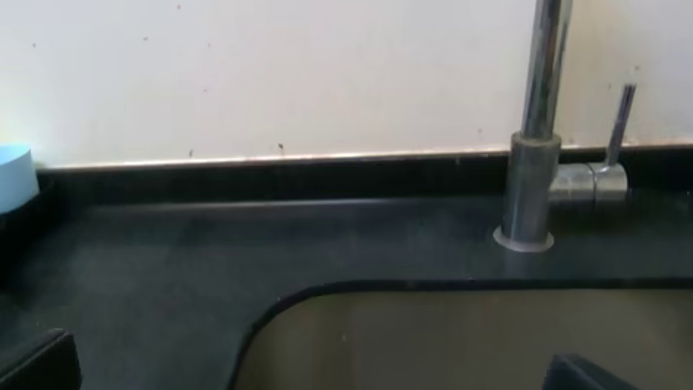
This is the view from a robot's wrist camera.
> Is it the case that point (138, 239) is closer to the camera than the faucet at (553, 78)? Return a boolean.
false
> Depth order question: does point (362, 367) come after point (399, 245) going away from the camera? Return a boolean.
false
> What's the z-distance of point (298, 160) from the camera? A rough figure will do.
Estimated at 545 millimetres.
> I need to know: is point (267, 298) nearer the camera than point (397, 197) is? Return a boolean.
true
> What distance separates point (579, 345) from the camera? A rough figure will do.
Looks like 367 millimetres.
